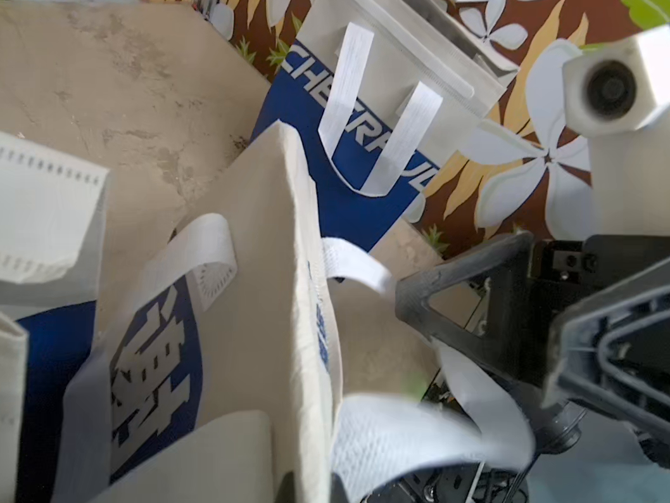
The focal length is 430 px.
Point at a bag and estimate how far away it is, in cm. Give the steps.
Location: (380, 92)
Edges: (283, 61), (444, 163)
Size in the image = sqrt((444 - 283)^2 + (163 - 61)^2) = 191 px
True size: about 19.3 cm
Depth = focal length * true size / size in the image = 430 * 19.3 / 191 = 43.5 cm
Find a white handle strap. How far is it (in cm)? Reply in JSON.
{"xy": [422, 105], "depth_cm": 37.1}
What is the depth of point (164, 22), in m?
0.703
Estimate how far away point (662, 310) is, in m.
0.123
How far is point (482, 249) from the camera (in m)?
0.193
